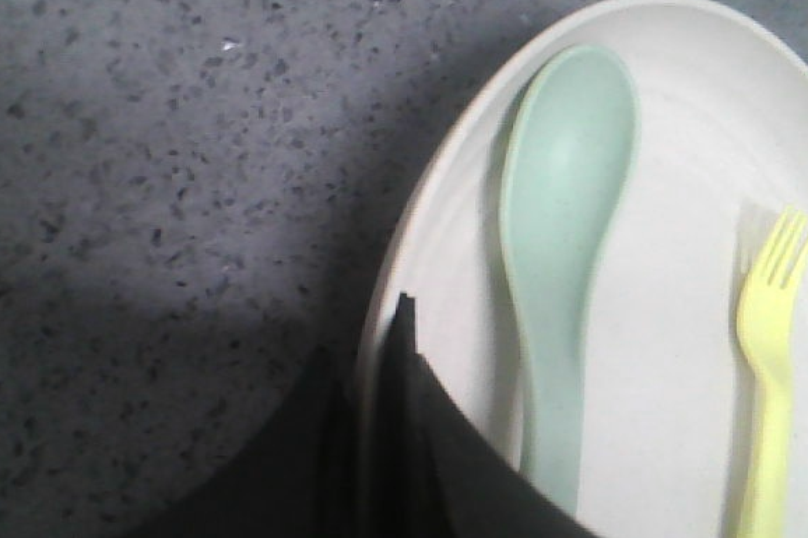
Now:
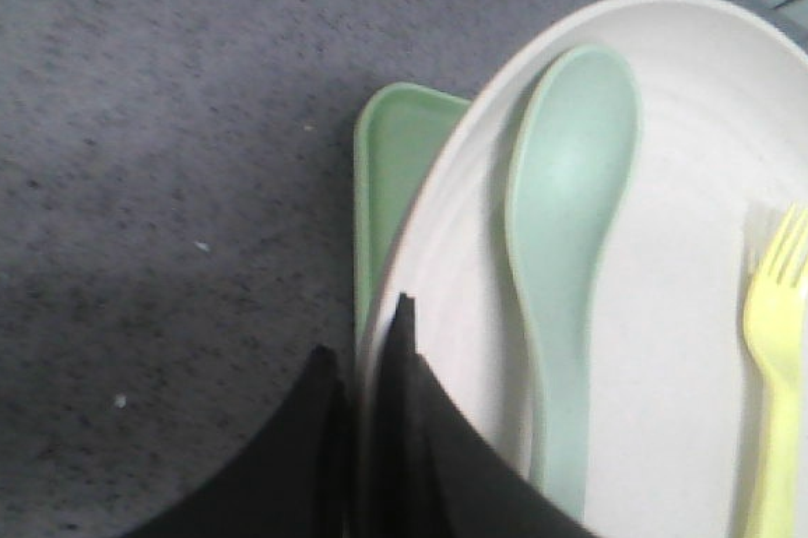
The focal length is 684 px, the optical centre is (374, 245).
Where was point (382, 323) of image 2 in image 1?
moved
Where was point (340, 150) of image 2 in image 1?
out of view
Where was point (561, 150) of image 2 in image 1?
moved
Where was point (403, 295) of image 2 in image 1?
moved
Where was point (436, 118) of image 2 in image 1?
out of view
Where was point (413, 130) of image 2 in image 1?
out of view
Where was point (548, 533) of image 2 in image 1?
on the gripper
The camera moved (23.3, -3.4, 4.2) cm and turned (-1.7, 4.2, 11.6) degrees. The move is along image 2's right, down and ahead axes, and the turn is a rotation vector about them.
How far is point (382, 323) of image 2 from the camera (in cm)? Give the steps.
In image 1: it moved, so can't triangulate
Depth ≈ 12.2 cm
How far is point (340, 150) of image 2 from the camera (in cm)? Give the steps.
In image 1: out of view, so can't triangulate
Depth ≈ 31.2 cm
